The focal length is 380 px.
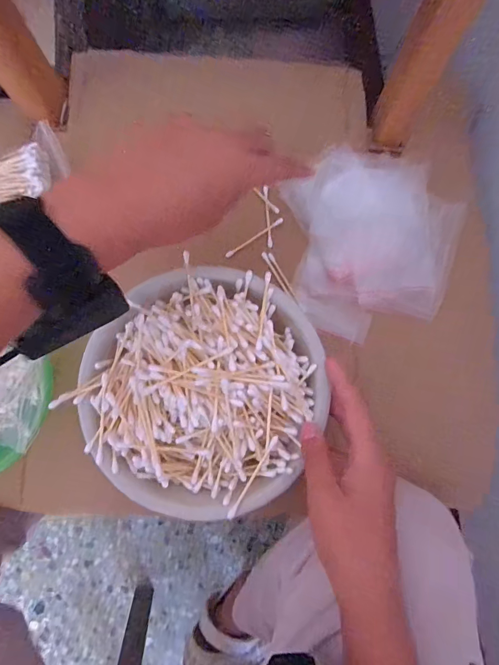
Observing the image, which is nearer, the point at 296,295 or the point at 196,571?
the point at 296,295

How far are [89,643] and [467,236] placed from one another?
0.92m

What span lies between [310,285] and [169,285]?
0.14m

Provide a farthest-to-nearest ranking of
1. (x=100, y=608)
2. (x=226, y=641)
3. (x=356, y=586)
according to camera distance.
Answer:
(x=100, y=608) > (x=226, y=641) > (x=356, y=586)

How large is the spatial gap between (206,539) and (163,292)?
62.8cm

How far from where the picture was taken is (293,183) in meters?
0.39

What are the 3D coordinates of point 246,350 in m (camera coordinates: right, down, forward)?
(-0.002, 0.014, 0.285)

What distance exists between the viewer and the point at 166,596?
2.393 ft

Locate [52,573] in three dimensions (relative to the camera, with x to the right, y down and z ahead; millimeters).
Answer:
(-385, 472, 737)

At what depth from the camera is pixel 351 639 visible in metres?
0.23

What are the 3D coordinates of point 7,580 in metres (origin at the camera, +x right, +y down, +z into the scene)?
(-0.475, 0.486, 0.738)

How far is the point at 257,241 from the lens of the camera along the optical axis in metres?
0.39

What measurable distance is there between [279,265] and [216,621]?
51.3 cm

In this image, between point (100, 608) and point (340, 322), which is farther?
point (100, 608)

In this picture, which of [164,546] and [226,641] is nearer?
[226,641]

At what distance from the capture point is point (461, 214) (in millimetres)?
383

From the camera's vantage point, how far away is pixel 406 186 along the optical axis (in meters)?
0.38

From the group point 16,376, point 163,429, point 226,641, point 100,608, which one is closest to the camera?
point 163,429

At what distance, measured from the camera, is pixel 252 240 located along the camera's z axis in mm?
388

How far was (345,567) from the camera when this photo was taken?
24.3 centimetres

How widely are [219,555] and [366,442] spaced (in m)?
0.62

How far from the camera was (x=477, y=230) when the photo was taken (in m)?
0.38

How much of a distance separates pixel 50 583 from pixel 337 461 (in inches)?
29.96
